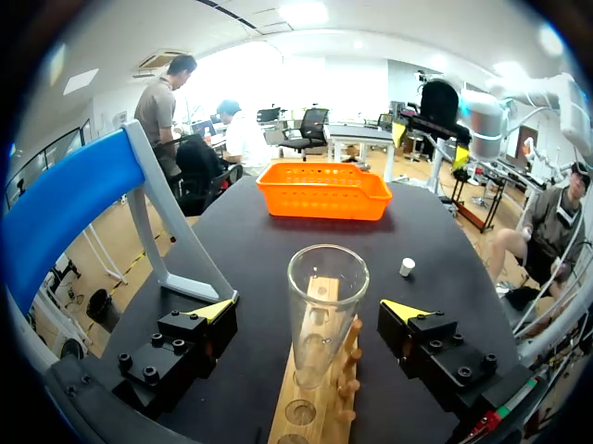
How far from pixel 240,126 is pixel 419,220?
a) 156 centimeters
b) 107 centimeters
a)
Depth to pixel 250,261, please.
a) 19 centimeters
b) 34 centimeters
b)
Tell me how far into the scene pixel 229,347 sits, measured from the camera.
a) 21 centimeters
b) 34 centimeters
a)
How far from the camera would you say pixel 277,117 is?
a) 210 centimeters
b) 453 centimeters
a)
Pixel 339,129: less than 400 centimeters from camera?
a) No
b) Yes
b)
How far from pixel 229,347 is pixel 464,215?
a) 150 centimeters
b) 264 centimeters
b)
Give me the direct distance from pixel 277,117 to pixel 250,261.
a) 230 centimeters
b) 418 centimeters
a)
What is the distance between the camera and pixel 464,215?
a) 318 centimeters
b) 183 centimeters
b)
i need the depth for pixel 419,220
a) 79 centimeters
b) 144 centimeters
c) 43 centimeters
c)
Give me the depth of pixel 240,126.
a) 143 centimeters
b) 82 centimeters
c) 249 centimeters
a)
